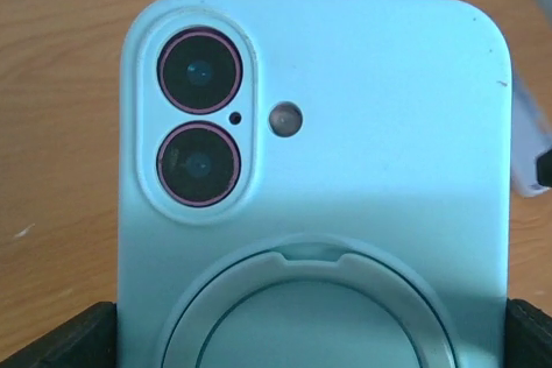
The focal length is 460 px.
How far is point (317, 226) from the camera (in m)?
0.080
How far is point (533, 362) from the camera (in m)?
0.066
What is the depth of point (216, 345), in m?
0.078
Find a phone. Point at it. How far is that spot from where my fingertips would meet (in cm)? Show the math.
Where the fingertips would meet: at (307, 330), depth ~ 9.5 cm
Phone: at (313, 172), depth ~ 8.0 cm
Ahead = object depth - fingertip depth = 8.0 - 9.5 = -1.5 cm
Right of the fingertips ~ 0.1 cm
Down from the fingertips ~ -3.3 cm
Distance = sqrt(ahead**2 + right**2 + down**2) = sqrt((-1.5)**2 + 0.1**2 + (-3.3)**2) = 3.6 cm
